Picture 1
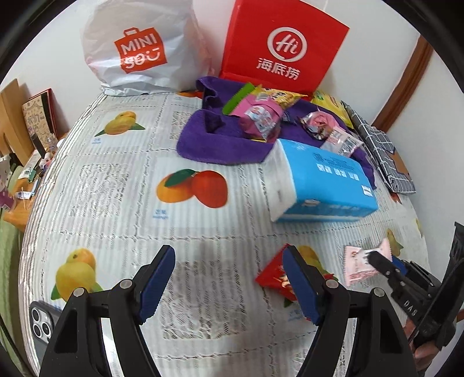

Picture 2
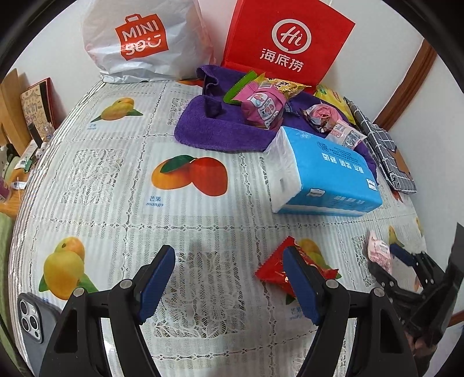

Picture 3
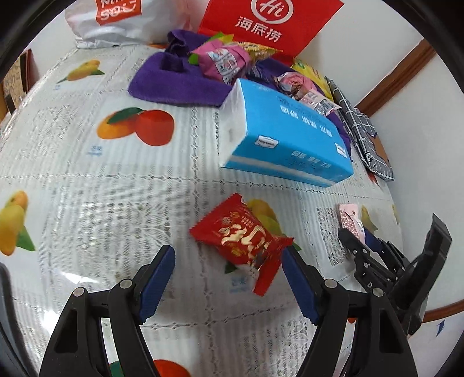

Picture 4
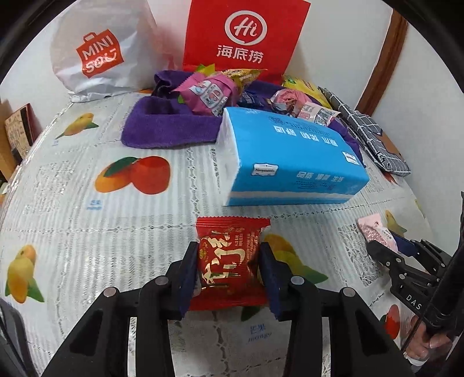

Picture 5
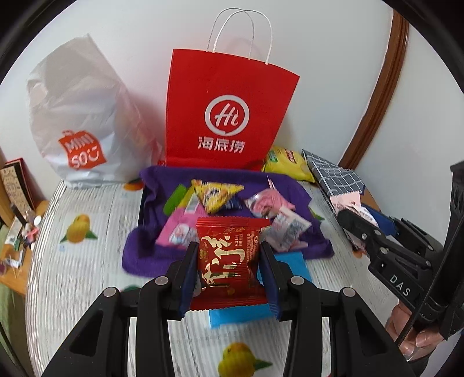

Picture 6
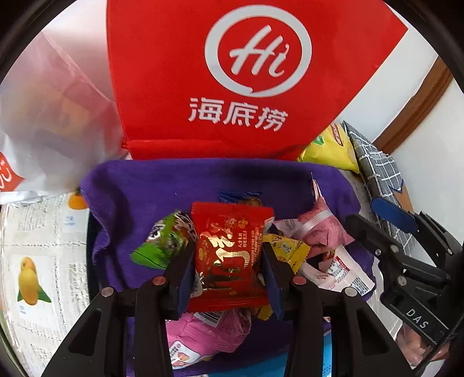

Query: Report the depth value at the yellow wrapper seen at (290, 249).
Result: Looks like 127 millimeters.
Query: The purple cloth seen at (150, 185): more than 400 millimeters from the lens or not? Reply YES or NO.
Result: NO
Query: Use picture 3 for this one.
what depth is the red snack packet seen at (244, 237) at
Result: Its depth is about 124 millimeters.
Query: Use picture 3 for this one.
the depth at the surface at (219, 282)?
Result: Its depth is about 124 millimeters.
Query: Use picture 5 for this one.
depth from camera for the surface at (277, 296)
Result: About 70 millimeters.
